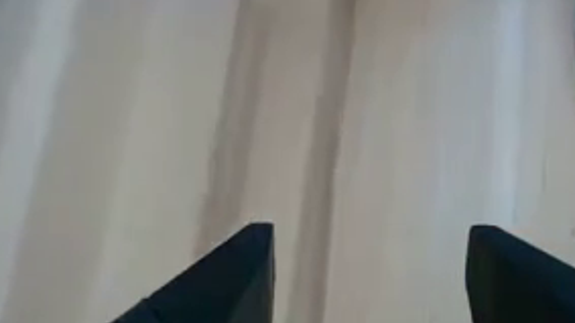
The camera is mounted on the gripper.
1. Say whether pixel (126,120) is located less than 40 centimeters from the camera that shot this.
Yes
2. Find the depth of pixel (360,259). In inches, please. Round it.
11
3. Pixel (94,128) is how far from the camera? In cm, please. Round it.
31
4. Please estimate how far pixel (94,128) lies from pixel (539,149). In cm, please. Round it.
20
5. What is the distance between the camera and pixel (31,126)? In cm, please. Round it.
32
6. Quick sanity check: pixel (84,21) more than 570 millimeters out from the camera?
No
